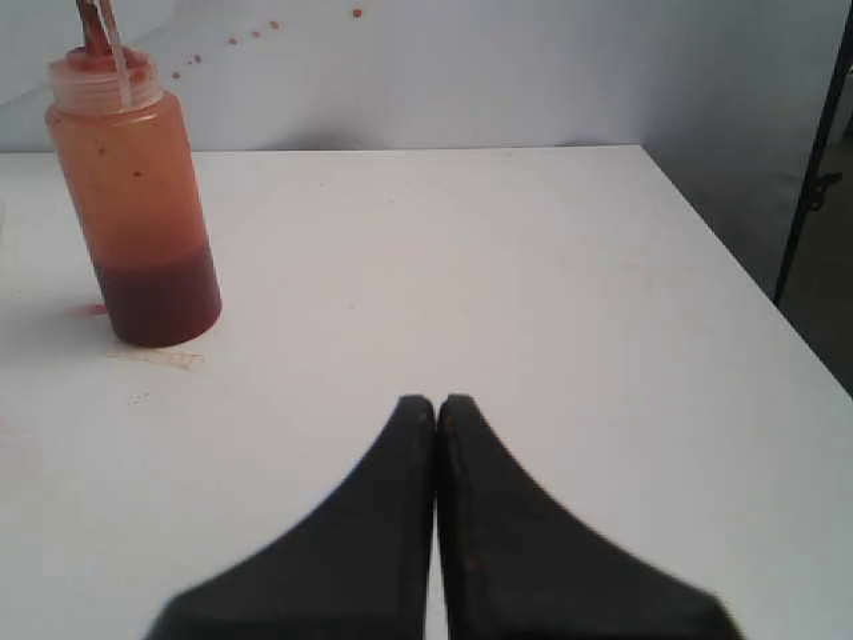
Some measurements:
Straight-line range from the fingertips to the bottle at (116, 127): 30.8 cm.
The separation between the fingertips and the red sauce at (164, 306) measures 33.4 cm.
